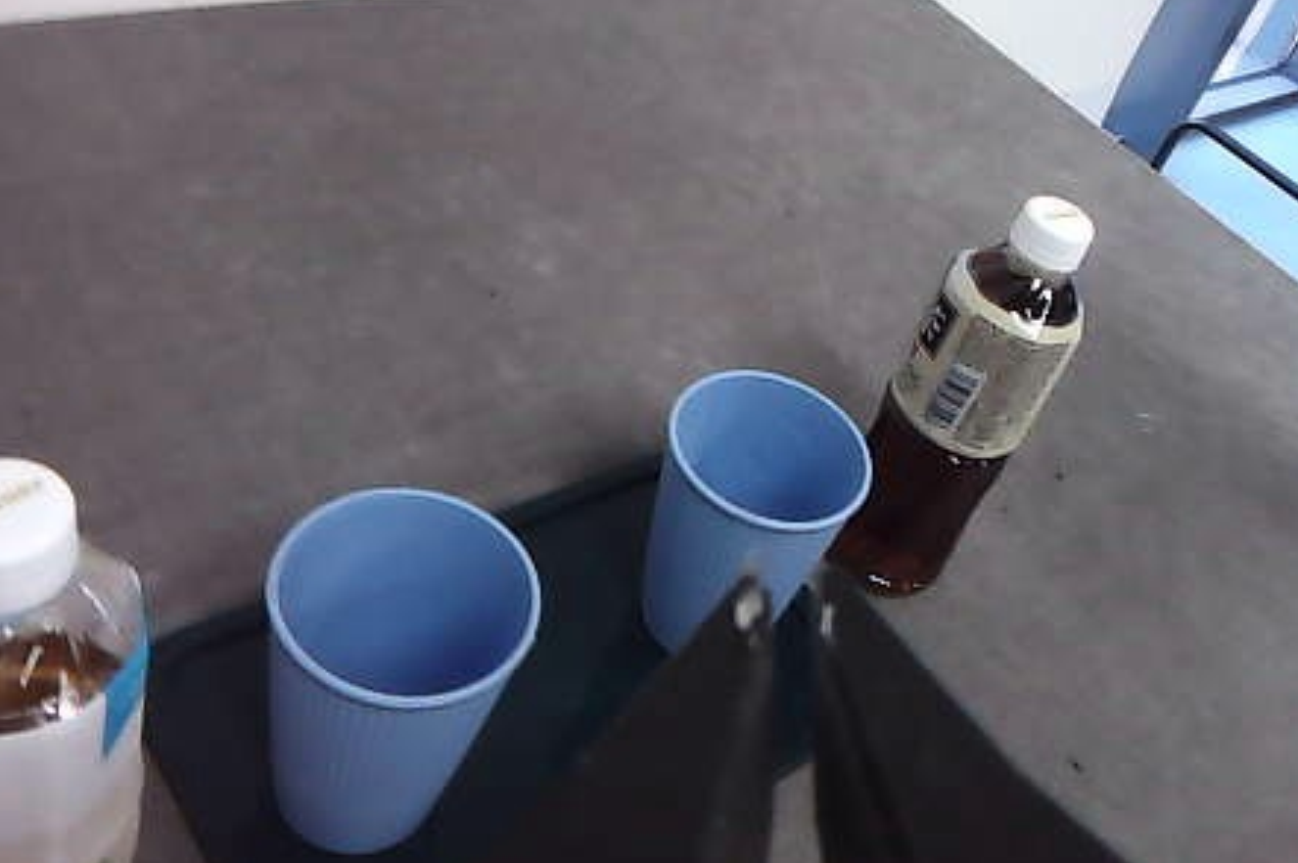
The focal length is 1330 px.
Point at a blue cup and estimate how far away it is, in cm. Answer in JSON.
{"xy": [403, 600], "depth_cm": 46.7}
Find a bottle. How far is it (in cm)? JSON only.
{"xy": [1002, 324], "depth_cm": 54.3}
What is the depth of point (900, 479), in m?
0.607
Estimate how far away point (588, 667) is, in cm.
55.4
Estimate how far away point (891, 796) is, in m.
0.083
